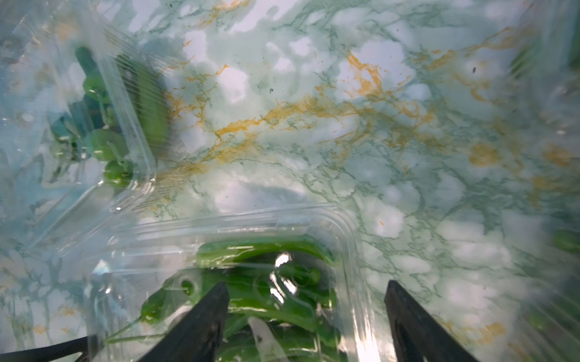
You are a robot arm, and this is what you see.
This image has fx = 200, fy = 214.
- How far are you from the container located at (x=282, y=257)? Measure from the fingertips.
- 4.7 cm
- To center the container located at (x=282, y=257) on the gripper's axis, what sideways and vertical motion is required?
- 1.3 cm left, 2.1 cm down
